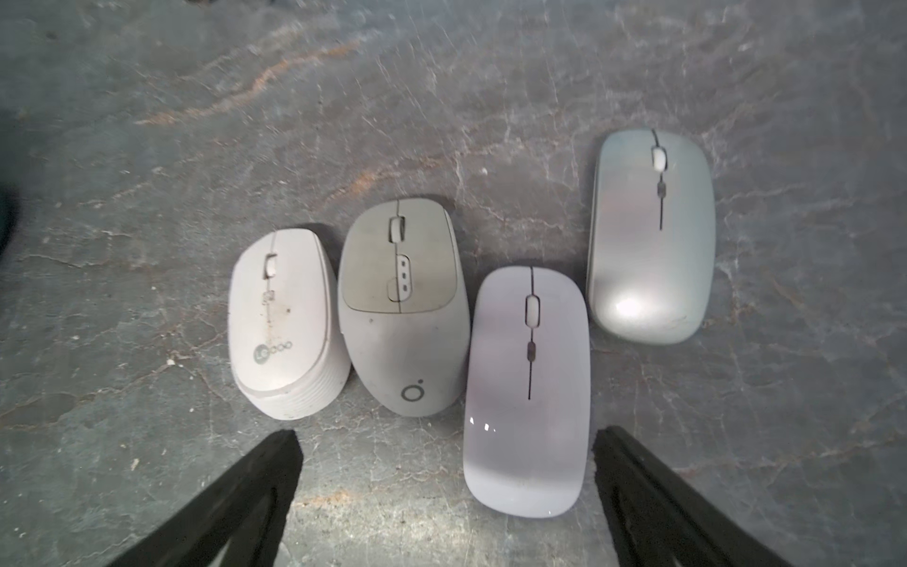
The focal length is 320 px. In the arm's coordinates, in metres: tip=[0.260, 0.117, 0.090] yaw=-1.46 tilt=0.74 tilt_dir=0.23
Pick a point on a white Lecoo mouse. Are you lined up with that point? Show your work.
White Lecoo mouse: at (288, 349)
Going straight down, the gripper lands at: (462, 422)
Error right in the picture ≈ -0.086 m
Error up in the picture ≈ 0.032 m
Picture right, in the arm's axes = (cos(yaw), sin(yaw)) = (cos(-1.46), sin(-1.46)) = (0.111, -0.994)
Picture up, in the arm's axes = (-sin(yaw), cos(yaw)) = (0.994, 0.111)
Move = error right × picture right + error up × picture up = -0.086 × (0.111, -0.994) + 0.032 × (0.994, 0.111) = (0.022, 0.089) m
New position = tip + move = (0.260, 0.117) + (0.022, 0.089) = (0.282, 0.206) m
Distance to move = √(0.022² + 0.089²) = 0.092 m
Lined up (within 0.02 m)? 0.092 ≥ 0.02, so no
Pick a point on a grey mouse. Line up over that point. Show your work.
Grey mouse: at (653, 205)
Going straight down, the gripper lands at: (462, 422)
Error right in the picture ≈ 0.099 m
Error up in the picture ≈ 0.099 m
Picture right, in the arm's axes = (cos(yaw), sin(yaw)) = (cos(-1.46), sin(-1.46)) = (0.111, -0.994)
Picture up, in the arm's axes = (-sin(yaw), cos(yaw)) = (0.994, 0.111)
Move = error right × picture right + error up × picture up = 0.099 × (0.111, -0.994) + 0.099 × (0.994, 0.111) = (0.109, -0.087) m
New position = tip + move = (0.260, 0.117) + (0.109, -0.087) = (0.369, 0.030) m
Distance to move = √(0.109² + (-0.087)²) = 0.139 m
Lined up already (within 0.02 m)? 0.139 ≥ 0.02, so no
